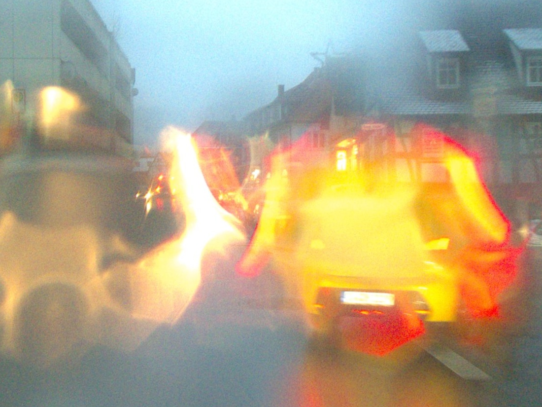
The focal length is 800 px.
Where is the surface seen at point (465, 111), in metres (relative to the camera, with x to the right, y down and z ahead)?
(4.71, -2.12, 19.47)

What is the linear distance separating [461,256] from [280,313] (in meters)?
1.82

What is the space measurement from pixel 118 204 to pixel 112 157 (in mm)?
9414

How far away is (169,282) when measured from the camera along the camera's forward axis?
13.3 metres

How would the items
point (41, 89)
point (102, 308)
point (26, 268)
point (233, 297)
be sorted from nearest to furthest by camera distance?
point (102, 308)
point (233, 297)
point (26, 268)
point (41, 89)

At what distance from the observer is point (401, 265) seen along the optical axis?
7.57 metres

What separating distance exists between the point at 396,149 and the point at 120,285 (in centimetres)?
1835

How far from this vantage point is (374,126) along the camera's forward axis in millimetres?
24933

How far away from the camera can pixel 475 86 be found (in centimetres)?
1945

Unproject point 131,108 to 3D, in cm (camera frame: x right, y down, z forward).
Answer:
(-1218, -790, 6912)

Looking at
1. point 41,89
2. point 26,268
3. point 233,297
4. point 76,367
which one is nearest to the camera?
point 76,367

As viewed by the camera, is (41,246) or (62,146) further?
(62,146)

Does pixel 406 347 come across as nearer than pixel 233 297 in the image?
Yes

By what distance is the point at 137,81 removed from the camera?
208 ft

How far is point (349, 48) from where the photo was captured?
24944 mm

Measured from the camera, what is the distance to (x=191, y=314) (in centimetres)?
939

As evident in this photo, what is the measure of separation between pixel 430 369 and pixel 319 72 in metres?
18.3

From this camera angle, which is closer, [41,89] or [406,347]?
[406,347]

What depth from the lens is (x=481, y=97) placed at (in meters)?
19.4

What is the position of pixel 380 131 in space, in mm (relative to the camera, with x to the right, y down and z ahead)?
(3393, -2124, 24922)

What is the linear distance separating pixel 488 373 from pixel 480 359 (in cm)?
33

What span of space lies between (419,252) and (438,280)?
31cm

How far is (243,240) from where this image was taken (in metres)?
27.0
